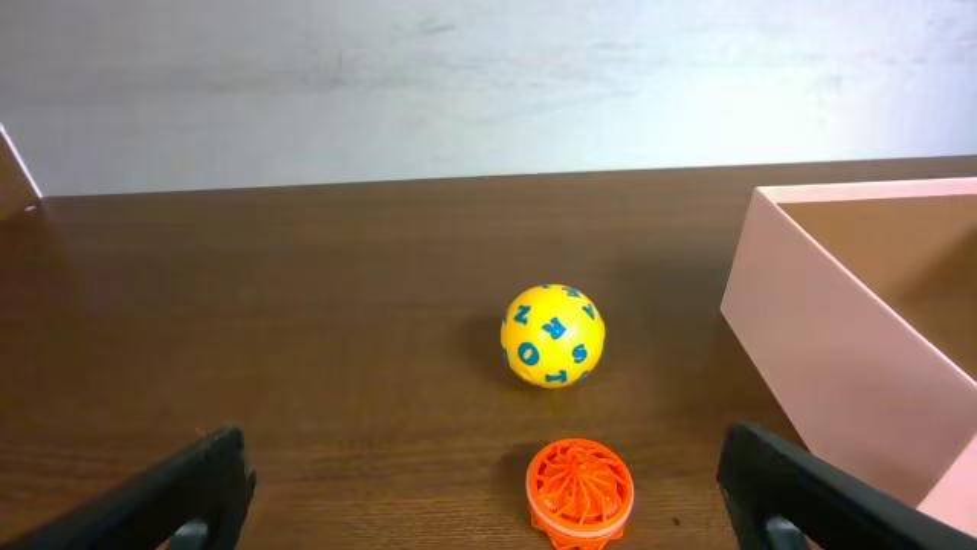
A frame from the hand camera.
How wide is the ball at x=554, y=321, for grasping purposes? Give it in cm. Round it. About 6 cm.
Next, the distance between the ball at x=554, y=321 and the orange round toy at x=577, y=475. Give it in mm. ~85 mm
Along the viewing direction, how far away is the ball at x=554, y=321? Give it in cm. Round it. The ball at x=554, y=321 sits about 29 cm away.
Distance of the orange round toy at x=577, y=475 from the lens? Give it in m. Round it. 0.25 m, roughly.
